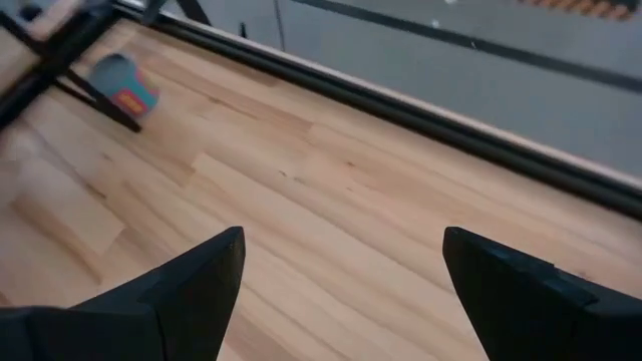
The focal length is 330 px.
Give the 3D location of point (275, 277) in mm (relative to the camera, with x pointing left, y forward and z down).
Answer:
(41, 313, 90)

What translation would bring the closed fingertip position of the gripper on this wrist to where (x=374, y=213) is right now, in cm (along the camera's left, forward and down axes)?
(-4.5, 21.2, 1.1)

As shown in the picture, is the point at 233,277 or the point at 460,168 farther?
the point at 460,168

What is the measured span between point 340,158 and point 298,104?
3.77 inches

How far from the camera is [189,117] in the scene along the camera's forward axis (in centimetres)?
42.6

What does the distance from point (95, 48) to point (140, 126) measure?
0.744 feet

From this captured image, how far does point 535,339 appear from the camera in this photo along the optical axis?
70 mm

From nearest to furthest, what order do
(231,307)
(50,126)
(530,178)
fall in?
(231,307) < (530,178) < (50,126)

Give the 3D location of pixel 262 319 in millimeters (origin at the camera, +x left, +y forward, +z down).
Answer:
(51, 298, 125)

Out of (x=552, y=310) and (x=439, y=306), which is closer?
(x=552, y=310)

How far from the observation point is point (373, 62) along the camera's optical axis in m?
1.509

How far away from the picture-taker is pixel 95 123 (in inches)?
18.01

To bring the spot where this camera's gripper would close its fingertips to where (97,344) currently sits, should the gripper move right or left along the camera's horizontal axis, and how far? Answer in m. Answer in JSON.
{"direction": "left", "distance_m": 0.041}

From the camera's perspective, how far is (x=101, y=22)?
53.4cm

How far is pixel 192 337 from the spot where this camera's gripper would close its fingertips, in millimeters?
56

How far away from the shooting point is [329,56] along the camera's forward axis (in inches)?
62.12

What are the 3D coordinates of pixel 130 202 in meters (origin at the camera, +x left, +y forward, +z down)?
(0.222, 0.385, 0.022)

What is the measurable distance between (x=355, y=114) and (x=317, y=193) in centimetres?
10.4

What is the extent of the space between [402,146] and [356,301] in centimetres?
16.4

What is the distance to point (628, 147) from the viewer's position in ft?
3.692

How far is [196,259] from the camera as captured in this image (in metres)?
0.079

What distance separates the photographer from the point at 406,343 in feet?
0.878

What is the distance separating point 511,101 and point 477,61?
24.3 cm

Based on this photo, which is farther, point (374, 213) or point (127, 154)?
point (127, 154)

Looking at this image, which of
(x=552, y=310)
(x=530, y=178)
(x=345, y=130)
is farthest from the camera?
(x=345, y=130)

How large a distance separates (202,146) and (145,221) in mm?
107

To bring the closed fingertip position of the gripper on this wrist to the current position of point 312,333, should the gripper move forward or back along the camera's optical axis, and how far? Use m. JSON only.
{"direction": "forward", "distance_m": 0.176}
